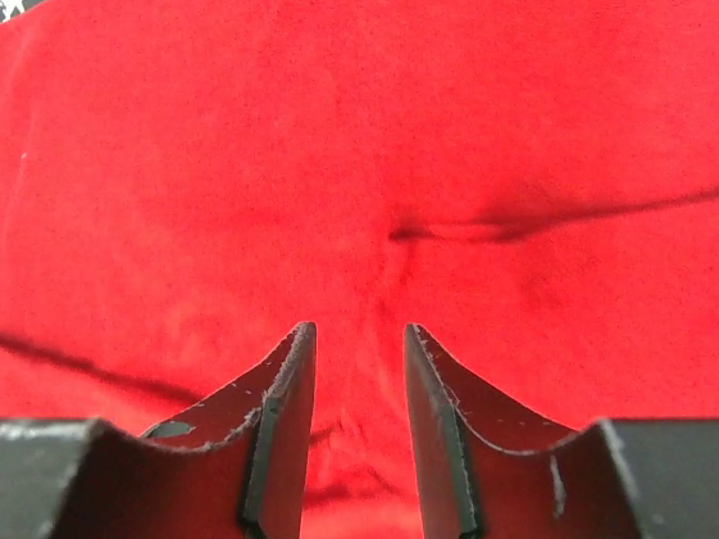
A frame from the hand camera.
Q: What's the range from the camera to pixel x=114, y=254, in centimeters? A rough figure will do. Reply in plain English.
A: The range from the camera to pixel x=114, y=254 is 29 centimeters.
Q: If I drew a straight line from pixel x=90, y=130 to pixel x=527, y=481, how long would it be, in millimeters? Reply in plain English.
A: The segment joining pixel x=90, y=130 and pixel x=527, y=481 has a length of 312 millimeters.
